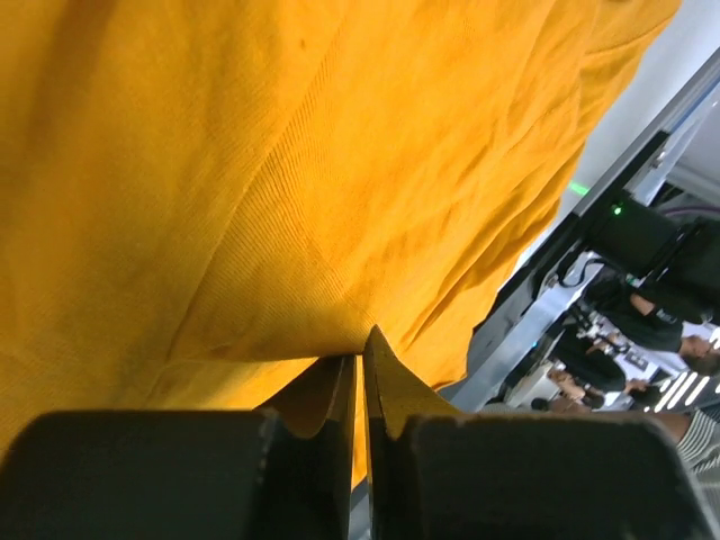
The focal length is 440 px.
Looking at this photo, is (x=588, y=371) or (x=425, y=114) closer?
(x=425, y=114)

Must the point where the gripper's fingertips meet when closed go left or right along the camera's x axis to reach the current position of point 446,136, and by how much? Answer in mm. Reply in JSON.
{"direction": "right", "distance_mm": 25}

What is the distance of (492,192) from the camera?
0.181 metres

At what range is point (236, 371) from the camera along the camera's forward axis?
0.127 meters

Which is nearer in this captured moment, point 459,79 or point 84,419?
point 84,419

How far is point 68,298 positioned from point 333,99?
0.060m

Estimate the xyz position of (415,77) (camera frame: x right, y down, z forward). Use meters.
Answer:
(0.012, -0.046, 0.101)

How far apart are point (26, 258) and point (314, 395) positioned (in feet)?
0.170

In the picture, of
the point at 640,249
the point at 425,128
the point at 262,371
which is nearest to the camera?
the point at 425,128

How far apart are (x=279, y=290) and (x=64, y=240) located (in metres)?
0.048

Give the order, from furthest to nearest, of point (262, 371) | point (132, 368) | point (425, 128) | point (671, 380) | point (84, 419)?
1. point (671, 380)
2. point (262, 371)
3. point (425, 128)
4. point (132, 368)
5. point (84, 419)

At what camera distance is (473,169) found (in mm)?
146

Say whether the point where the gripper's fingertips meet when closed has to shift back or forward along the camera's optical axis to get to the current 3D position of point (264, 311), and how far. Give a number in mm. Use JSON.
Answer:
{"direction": "back", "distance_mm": 42}

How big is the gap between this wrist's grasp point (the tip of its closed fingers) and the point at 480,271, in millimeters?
110

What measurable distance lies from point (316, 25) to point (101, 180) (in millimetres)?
42

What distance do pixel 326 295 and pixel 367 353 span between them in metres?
0.022

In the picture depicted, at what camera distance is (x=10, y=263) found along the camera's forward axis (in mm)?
65

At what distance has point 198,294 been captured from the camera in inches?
3.74

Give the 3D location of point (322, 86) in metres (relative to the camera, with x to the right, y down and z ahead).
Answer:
(-0.008, -0.036, 0.082)

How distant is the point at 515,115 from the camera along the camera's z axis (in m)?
0.145

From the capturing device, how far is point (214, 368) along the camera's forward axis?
0.390 ft

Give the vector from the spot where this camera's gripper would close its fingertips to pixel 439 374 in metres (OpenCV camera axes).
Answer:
(0.059, 0.057, 0.187)

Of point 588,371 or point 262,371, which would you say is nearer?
point 262,371

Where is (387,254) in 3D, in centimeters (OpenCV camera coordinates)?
(0.8, -0.7, 14.3)

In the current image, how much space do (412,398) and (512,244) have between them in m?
0.176

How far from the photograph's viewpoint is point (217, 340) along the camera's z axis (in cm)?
10.5

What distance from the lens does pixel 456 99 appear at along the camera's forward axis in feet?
0.385
